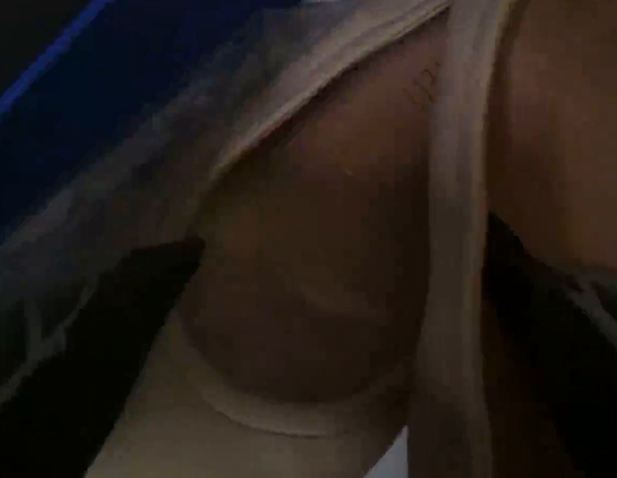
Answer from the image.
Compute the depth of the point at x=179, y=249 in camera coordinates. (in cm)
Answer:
about 12.3cm
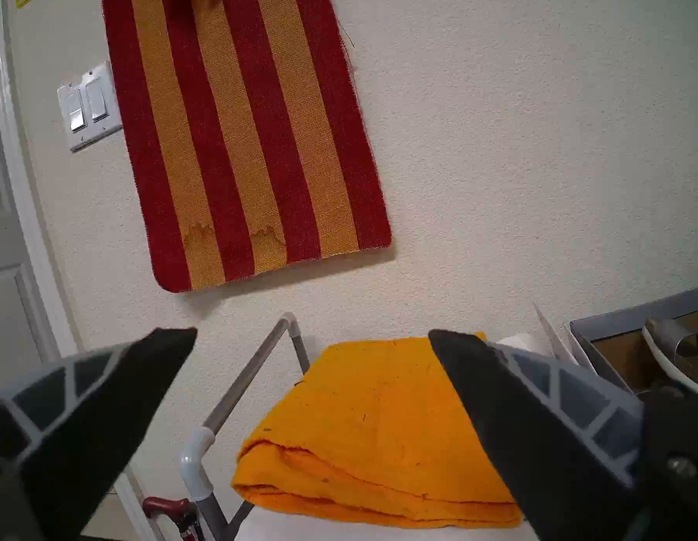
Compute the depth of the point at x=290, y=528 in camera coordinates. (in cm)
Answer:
about 21.1cm
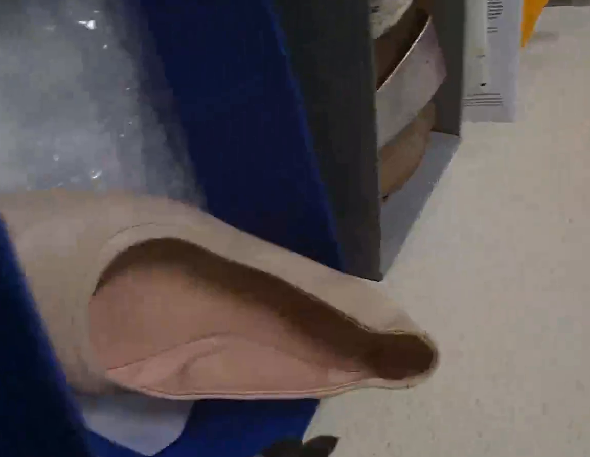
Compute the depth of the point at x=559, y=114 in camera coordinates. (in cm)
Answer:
about 50.3cm
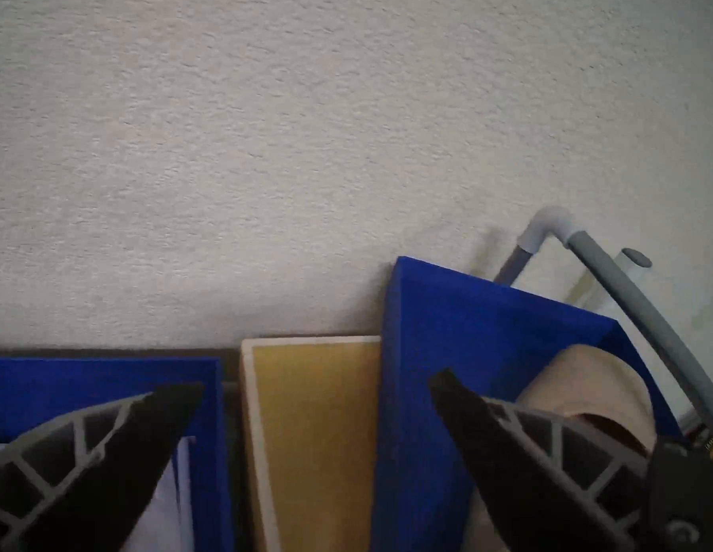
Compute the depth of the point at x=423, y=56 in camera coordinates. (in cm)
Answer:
about 19.5cm
